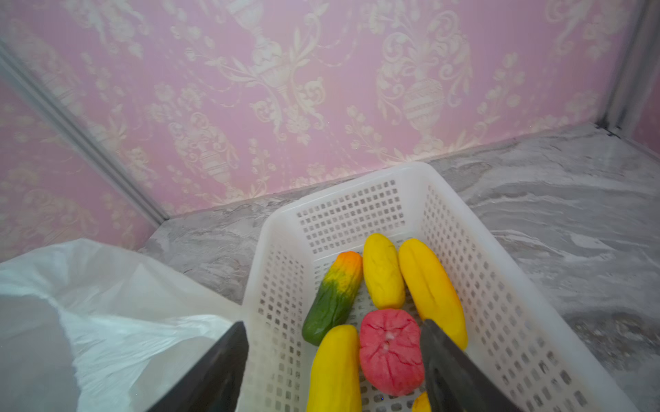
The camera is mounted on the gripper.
As far as I can tell, the pink-red fruit seen at (389,351) is 21.2 centimeters from the camera.
The estimated distance from the pink-red fruit seen at (389,351) to point (492,19) is 49.6 centimeters.
The distance of the basket seen at (343,192) from point (130,205) is about 76.0 centimeters.
From the viewpoint of this photo, the basket seen at (343,192) is 37.3 centimeters away.
The distance between the lens and point (515,52) is 40.7 centimeters.
Measured point to point, point (250,62) and point (484,237) are 50.2 centimeters apart.
In camera coordinates, point (130,205) has a depth of 74.2 centimeters.
